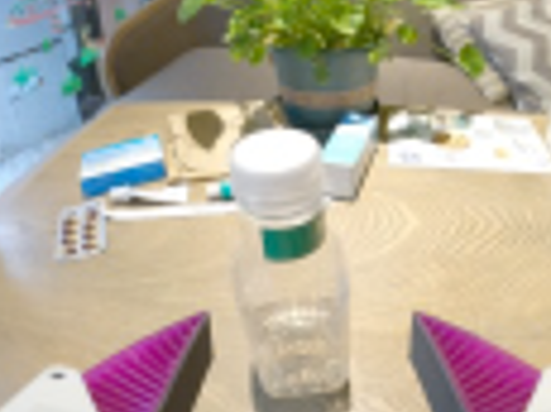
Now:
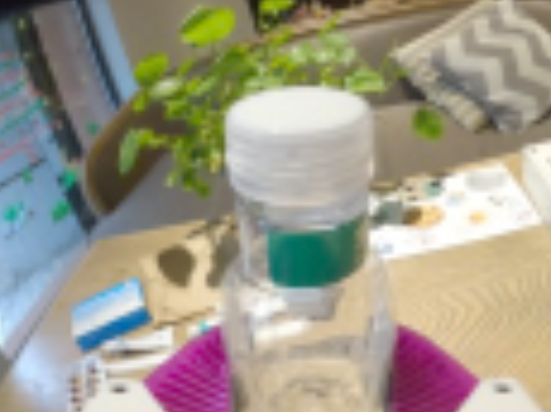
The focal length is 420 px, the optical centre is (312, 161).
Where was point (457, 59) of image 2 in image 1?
[493, 32]
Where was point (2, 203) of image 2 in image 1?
[15, 65]
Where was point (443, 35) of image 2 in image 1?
[484, 7]
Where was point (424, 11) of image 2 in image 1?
out of view
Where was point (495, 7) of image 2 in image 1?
out of view
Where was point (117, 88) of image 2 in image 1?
out of view
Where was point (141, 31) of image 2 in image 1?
out of view
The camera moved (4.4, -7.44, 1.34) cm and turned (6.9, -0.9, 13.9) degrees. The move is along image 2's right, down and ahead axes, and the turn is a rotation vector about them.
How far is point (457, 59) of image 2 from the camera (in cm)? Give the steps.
Same point in image 1: (493, 32)
Lens distortion: too large to triangulate
Estimated depth ~ 116.8 cm
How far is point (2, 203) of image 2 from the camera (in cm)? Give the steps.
Same point in image 1: (15, 65)
Lens distortion: too large to triangulate
Estimated depth ~ 101.4 cm
